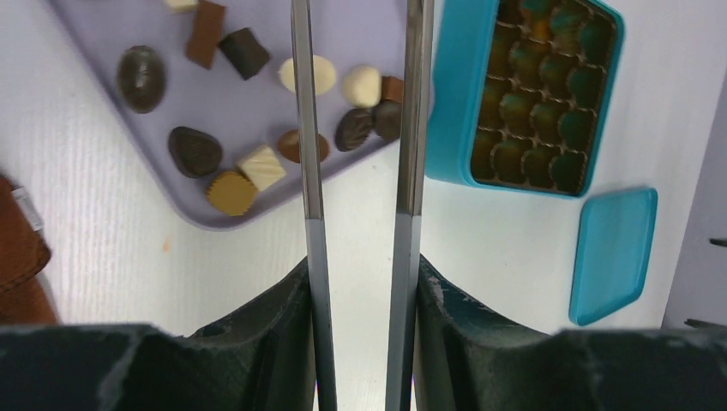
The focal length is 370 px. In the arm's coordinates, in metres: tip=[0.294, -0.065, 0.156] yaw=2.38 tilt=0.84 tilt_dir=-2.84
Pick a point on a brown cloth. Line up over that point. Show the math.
Brown cloth: pixel (26, 308)
Where the gripper would land: (276, 205)
Gap right in the picture ≈ -0.143 m
Gap up in the picture ≈ -0.047 m
Picture right, in the arm's axes = (cos(yaw), sin(yaw)) = (cos(2.38), sin(2.38)) = (-0.724, 0.690)
Picture up, in the arm's axes = (-sin(yaw), cos(yaw)) = (-0.690, -0.724)
Move = gap right · picture right + gap up · picture up = -0.143 · (-0.724, 0.690) + (-0.047) · (-0.690, -0.724) = (0.136, -0.065) m
New position = tip + move = (0.294, -0.065) + (0.136, -0.065) = (0.430, -0.130) m
Length of the move = √(0.136² + (-0.065)²) = 0.151 m
Lined up before moving (within 0.02 m)? 0.151 ≥ 0.02, so no
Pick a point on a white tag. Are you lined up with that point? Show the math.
White tag: pixel (21, 196)
Where the gripper would land: (276, 205)
Gap right in the picture ≈ -0.138 m
Gap up in the picture ≈ 0.016 m
Picture right, in the arm's axes = (cos(yaw), sin(yaw)) = (cos(2.38), sin(2.38)) = (-0.724, 0.690)
Picture up, in the arm's axes = (-sin(yaw), cos(yaw)) = (-0.690, -0.724)
Move = gap right · picture right + gap up · picture up = -0.138 · (-0.724, 0.690) + 0.016 · (-0.690, -0.724) = (0.089, -0.107) m
New position = tip + move = (0.294, -0.065) + (0.089, -0.107) = (0.383, -0.172) m
Length of the move = √(0.089² + (-0.107)²) = 0.139 m
Lined up (within 0.02 m)? 0.139 ≥ 0.02, so no
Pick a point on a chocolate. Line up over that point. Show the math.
Chocolate: pixel (249, 56)
Where the gripper would land: (276, 205)
Gap right in the picture ≈ -0.017 m
Gap up in the picture ≈ 0.096 m
Picture right, in the arm's axes = (cos(yaw), sin(yaw)) = (cos(2.38), sin(2.38)) = (-0.724, 0.690)
Picture up, in the arm's axes = (-sin(yaw), cos(yaw)) = (-0.690, -0.724)
Move = gap right · picture right + gap up · picture up = -0.017 · (-0.724, 0.690) + 0.096 · (-0.690, -0.724) = (-0.054, -0.081) m
New position = tip + move = (0.294, -0.065) + (-0.054, -0.081) = (0.240, -0.146) m
Length of the move = √((-0.054)² + (-0.081)²) = 0.097 m
Lined up before moving (within 0.02 m)? 0.097 ≥ 0.02, so no
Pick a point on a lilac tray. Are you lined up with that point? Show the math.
Lilac tray: pixel (241, 110)
Where the gripper would land: (276, 205)
Gap right in the picture ≈ -0.018 m
Gap up in the picture ≈ 0.066 m
Picture right, in the arm's axes = (cos(yaw), sin(yaw)) = (cos(2.38), sin(2.38)) = (-0.724, 0.690)
Picture up, in the arm's axes = (-sin(yaw), cos(yaw)) = (-0.690, -0.724)
Move = gap right · picture right + gap up · picture up = -0.018 · (-0.724, 0.690) + 0.066 · (-0.690, -0.724) = (-0.033, -0.060) m
New position = tip + move = (0.294, -0.065) + (-0.033, -0.060) = (0.261, -0.125) m
Length of the move = √((-0.033)² + (-0.060)²) = 0.068 m
Lined up (within 0.02 m)? 0.068 ≥ 0.02, so no
